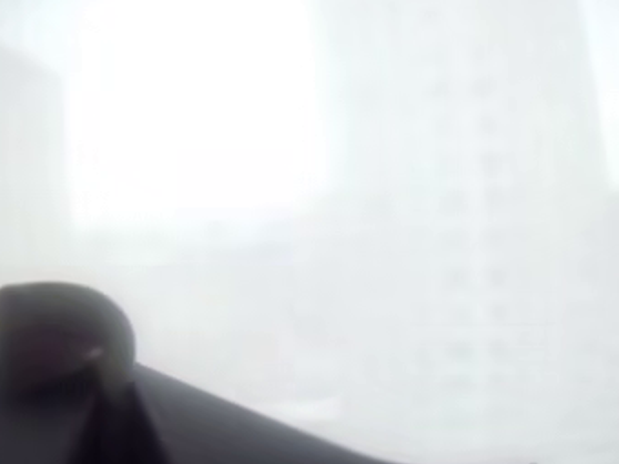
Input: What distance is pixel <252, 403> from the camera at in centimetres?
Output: 84.0 cm.
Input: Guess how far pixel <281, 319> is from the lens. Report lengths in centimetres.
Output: Roughly 83.1 cm from the viewpoint.
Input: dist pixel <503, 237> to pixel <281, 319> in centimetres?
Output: It's about 31.5 cm.
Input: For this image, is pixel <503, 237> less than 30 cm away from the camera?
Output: Nope.
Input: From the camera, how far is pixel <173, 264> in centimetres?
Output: Pixel <173, 264> sits about 84.1 cm away.
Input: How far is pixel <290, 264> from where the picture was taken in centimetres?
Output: Its depth is about 82.7 cm.
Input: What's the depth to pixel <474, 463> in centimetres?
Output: The depth is 81.2 cm.
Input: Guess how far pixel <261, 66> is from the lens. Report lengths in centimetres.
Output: Close to 82.0 cm.
